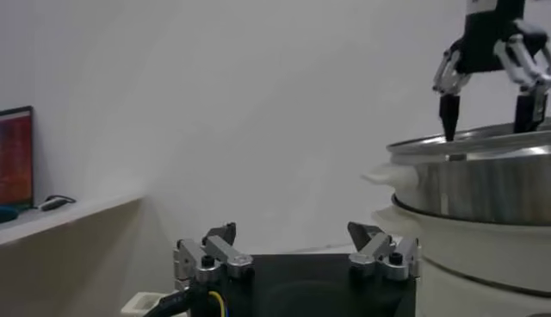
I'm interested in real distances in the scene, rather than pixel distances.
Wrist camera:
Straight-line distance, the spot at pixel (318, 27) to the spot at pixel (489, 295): 570 millimetres.
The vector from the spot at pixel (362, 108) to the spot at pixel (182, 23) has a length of 457 millimetres.
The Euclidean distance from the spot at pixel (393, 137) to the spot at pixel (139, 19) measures 649 millimetres.
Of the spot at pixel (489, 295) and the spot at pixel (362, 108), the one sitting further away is the spot at pixel (362, 108).
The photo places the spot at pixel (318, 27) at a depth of 627 millimetres.
